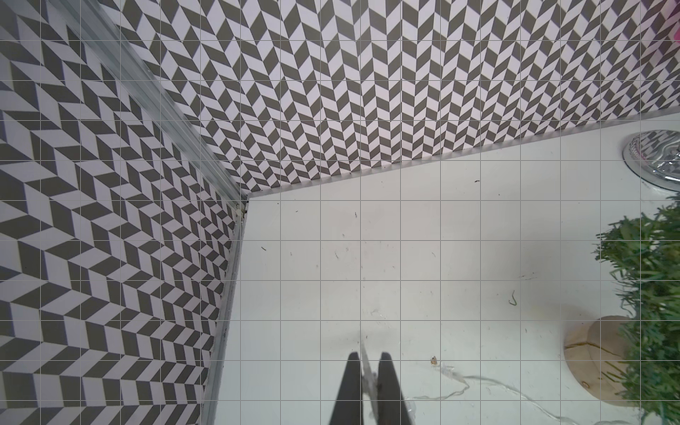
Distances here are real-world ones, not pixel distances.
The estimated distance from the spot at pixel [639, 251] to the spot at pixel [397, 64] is 15.4 inches.
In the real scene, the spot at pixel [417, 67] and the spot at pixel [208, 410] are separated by 24.7 inches, point to point.
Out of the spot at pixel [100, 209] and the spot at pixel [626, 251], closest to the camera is the spot at pixel [626, 251].
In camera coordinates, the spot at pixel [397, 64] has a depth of 16.2 inches.
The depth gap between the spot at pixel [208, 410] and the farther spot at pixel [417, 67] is 2.2 inches.
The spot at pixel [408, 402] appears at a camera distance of 12.6 inches.
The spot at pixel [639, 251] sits 7.4 inches from the camera.
